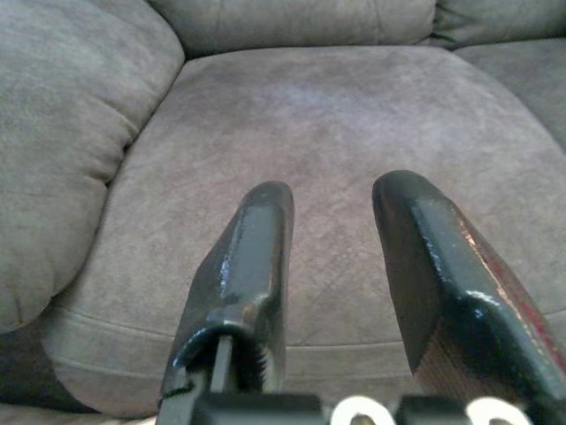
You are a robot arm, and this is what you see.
From the viewpoint of this photo, the surface at (374, 345) is 11 in away.
From the viewpoint of this photo, the surface at (407, 212) is 3 in away.
From the viewpoint of this photo, the seat cushion at (336, 142) is 14 in away.
From the viewpoint of this photo, the surface at (336, 104) is 16 in away.
From the viewpoint of this photo, the surface at (362, 62) is 20 in away.
